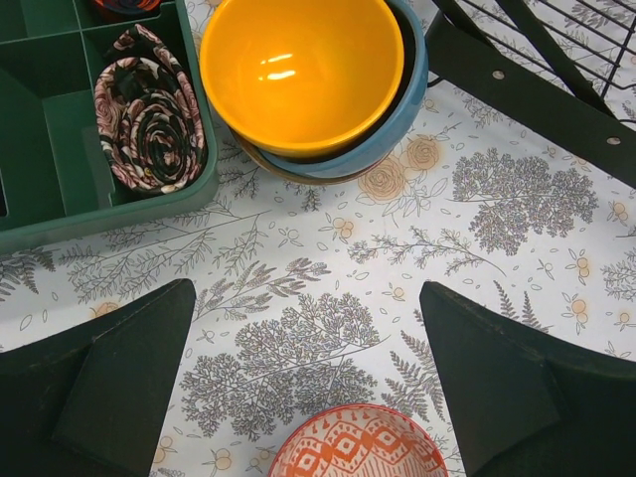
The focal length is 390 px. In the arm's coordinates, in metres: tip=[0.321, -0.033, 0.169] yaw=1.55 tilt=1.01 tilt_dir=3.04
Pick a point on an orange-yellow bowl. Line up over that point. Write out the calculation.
Orange-yellow bowl: at (301, 75)
Going straight down, the gripper lands at: (284, 291)
Gap right in the image ≈ 0.004 m
Gap up in the image ≈ 0.131 m
Image right, in the arm's axes = (cos(yaw), sin(yaw)) = (cos(1.55), sin(1.55)) = (0.021, 1.000)
Image up, in the arm's axes = (-sin(yaw), cos(yaw)) = (-1.000, 0.021)
Move = gap right × image right + gap up × image up = 0.004 × (0.021, 1.000) + 0.131 × (-1.000, 0.021) = (-0.131, 0.007) m
Target = tip + move = (0.321, -0.033) + (-0.131, 0.007) = (0.190, -0.026) m
Distance to move = √((-0.131)² + 0.007²) = 0.131 m
Lined up before moving (within 0.02 m)? 0.131 ≥ 0.02, so no
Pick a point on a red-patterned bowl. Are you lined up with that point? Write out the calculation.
Red-patterned bowl: at (352, 439)
Going straight down, the gripper lands at: (284, 291)
Gap right in the image ≈ 0.051 m
Gap up in the image ≈ -0.108 m
Image right, in the arm's axes = (cos(yaw), sin(yaw)) = (cos(1.55), sin(1.55)) = (0.021, 1.000)
Image up, in the arm's axes = (-sin(yaw), cos(yaw)) = (-1.000, 0.021)
Move = gap right × image right + gap up × image up = 0.051 × (0.021, 1.000) + (-0.108) × (-1.000, 0.021) = (0.109, 0.049) m
Target = tip + move = (0.321, -0.033) + (0.109, 0.049) = (0.430, 0.016) m
Distance to move = √(0.109² + 0.049²) = 0.120 m
Lined up (within 0.02 m)? 0.120 ≥ 0.02, so no
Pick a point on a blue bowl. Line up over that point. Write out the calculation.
Blue bowl: at (392, 126)
Going straight down, the gripper lands at: (284, 291)
Gap right in the image ≈ 0.048 m
Gap up in the image ≈ 0.083 m
Image right, in the arm's axes = (cos(yaw), sin(yaw)) = (cos(1.55), sin(1.55)) = (0.021, 1.000)
Image up, in the arm's axes = (-sin(yaw), cos(yaw)) = (-1.000, 0.021)
Move = gap right × image right + gap up × image up = 0.048 × (0.021, 1.000) + 0.083 × (-1.000, 0.021) = (-0.082, 0.050) m
Target = tip + move = (0.321, -0.033) + (-0.082, 0.050) = (0.239, 0.017) m
Distance to move = √((-0.082)² + 0.050²) = 0.096 m
Lined up before moving (within 0.02 m)? 0.096 ≥ 0.02, so no
